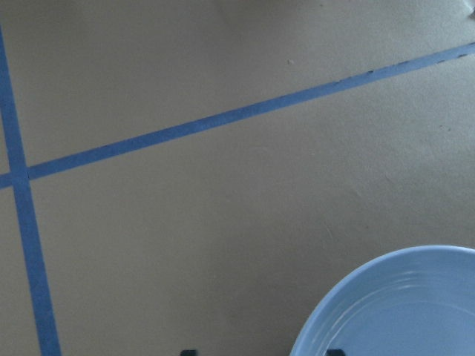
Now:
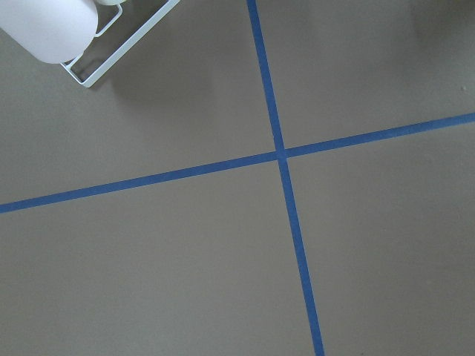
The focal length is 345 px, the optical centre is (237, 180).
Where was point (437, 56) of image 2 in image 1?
[249, 30]
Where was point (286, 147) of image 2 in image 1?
[29, 164]
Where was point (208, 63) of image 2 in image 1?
out of view
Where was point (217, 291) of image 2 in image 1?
out of view
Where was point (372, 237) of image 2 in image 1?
[193, 297]
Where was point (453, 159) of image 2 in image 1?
[299, 150]
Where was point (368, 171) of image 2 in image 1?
[173, 184]
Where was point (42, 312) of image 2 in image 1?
out of view
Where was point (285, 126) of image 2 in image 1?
[29, 132]
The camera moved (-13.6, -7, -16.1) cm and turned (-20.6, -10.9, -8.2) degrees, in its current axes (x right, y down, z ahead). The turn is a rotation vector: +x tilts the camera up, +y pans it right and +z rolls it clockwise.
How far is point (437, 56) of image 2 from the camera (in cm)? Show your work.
In image 1: (249, 30)
Lens distortion: small
With the camera's turn undone = (249, 30) rotated by (20.6, 10.9, 8.2) degrees = (369, -154)
Parallax in y = -154 - 56 = -210 px
Pixels from centre = -154 - 180 = -334 px
Depth = (focal length · move down - pixels from centre · move ahead) / parallax = (345 · (-7) - (-334) · (-16.1)) / (-210) = (-2415 - 5377.4) / (-210) = -7792.4 / (-210) = 37.1 cm
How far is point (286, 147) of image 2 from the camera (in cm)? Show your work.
In image 1: (29, 164)
Lens distortion: small
With the camera's turn undone = (29, 164) rotated by (20.6, 10.9, 8.2) degrees = (109, 13)
Parallax in x = 109 - 286 = -177 px
Pixels from centre = 109 - 237 = -128 px
Depth = (focal length · move right - pixels from centre · move ahead) / parallax = (345 · (-13.6) - (-128) · (-16.1)) / (-177) = (-4692 - 2060.8) / (-177) = -6752.8 / (-177) = 38.2 cm
